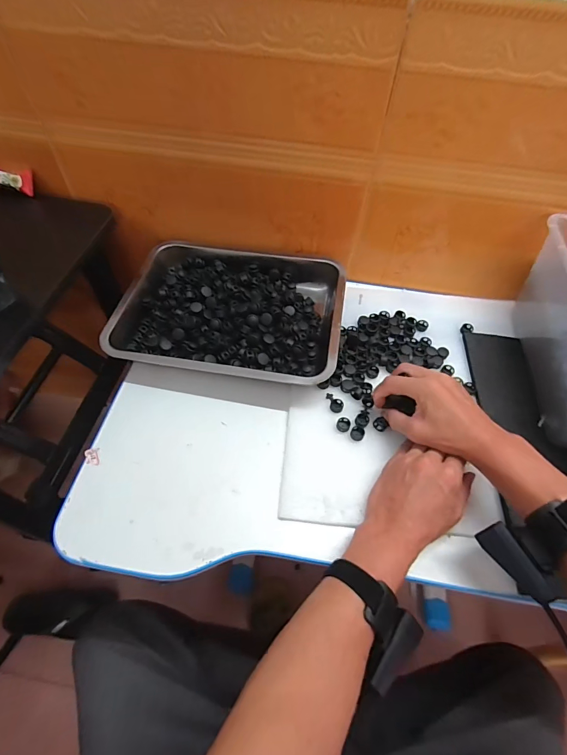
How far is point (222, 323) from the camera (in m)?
0.520
